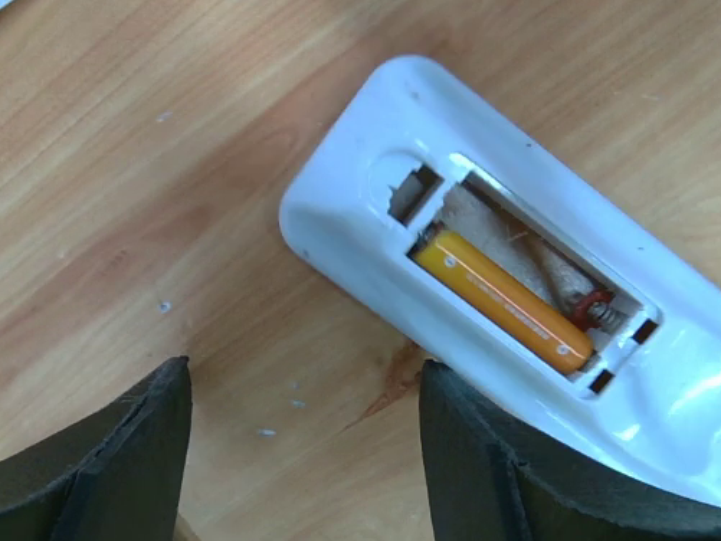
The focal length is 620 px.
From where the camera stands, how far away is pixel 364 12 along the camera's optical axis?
0.143 metres

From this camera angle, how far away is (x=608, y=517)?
6.3cm

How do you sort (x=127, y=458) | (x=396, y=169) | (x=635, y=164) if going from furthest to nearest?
(x=635, y=164) > (x=396, y=169) > (x=127, y=458)

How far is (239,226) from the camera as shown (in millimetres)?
147

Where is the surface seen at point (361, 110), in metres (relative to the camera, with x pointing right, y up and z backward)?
(0.000, 0.032, -0.128)

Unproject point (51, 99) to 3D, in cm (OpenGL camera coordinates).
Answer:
(-7.2, 4.0, -14.1)

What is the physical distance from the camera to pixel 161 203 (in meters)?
0.145

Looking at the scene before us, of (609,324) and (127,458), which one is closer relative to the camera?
(127,458)

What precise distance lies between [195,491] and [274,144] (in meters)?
0.089

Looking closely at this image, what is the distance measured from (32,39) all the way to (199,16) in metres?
0.039

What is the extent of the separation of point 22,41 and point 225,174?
5.6 cm

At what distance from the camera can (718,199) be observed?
0.498 feet

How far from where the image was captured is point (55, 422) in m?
0.150

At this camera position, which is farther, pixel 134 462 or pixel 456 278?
pixel 456 278

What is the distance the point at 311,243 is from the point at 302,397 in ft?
0.135

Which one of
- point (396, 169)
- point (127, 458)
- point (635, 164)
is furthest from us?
point (635, 164)

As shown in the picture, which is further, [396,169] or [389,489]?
[389,489]

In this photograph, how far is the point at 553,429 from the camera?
140 mm

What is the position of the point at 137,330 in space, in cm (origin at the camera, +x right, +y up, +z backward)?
(-5.5, -1.5, -14.8)

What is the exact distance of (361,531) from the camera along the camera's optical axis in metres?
0.157

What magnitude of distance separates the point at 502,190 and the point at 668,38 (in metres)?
0.056

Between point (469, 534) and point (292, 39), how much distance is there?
0.358 feet

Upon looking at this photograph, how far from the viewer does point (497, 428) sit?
104mm
